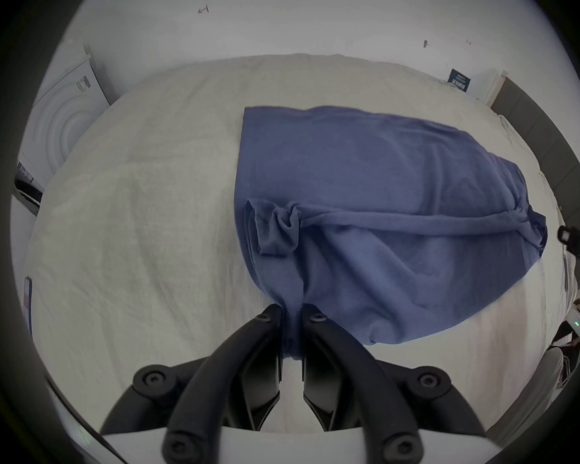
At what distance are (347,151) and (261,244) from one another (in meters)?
0.156

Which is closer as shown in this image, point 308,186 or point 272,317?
point 272,317

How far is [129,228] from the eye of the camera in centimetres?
16.8

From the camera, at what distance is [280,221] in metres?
0.148

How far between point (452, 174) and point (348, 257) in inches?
8.76

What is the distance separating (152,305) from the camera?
0.138 meters

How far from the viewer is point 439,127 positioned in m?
0.237

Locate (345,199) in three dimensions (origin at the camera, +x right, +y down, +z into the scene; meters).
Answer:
(0.054, -0.032, 0.176)

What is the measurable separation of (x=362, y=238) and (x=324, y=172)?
0.280ft

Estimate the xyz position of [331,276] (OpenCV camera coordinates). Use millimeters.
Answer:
(32, 36, 141)

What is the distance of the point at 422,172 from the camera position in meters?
0.193

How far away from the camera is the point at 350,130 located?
222 mm

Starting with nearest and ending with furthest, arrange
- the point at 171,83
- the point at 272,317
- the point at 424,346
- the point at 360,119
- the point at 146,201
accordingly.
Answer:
1. the point at 272,317
2. the point at 424,346
3. the point at 146,201
4. the point at 360,119
5. the point at 171,83

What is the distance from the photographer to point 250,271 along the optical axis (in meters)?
0.149

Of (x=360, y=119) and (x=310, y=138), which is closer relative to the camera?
(x=310, y=138)

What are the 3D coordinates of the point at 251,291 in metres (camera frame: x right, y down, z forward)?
(-0.032, 0.050, 0.148)

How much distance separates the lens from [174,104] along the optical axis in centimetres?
28.6

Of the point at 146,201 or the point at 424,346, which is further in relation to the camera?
the point at 146,201

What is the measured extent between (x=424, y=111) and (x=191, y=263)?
52.2cm

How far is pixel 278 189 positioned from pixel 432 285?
17.9cm

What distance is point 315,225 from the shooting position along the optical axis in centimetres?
15.4

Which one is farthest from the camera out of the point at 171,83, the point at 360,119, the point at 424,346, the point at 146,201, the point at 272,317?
the point at 171,83

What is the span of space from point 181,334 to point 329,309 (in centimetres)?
13.0
